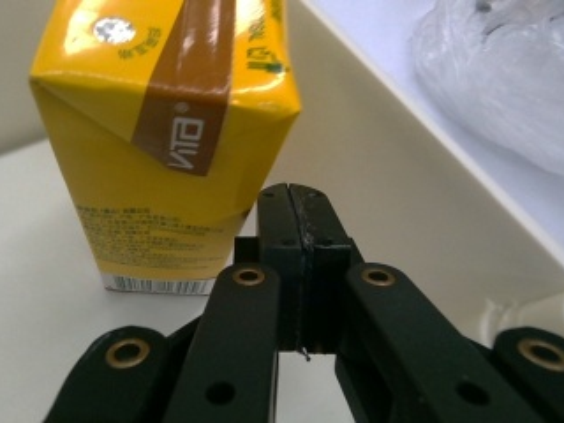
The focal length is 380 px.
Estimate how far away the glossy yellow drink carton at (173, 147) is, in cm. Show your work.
Real size ≈ 3.9 cm
Edge pixels: (53, 147), (279, 147)
Size in the image = 279 − 53 = 226 px
Distance from the camera = focal length × real size / size in the image = 380 × 3.9 / 226 = 6.6 cm
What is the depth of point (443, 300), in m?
0.13
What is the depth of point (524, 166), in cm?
22.6
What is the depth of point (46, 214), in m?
0.15
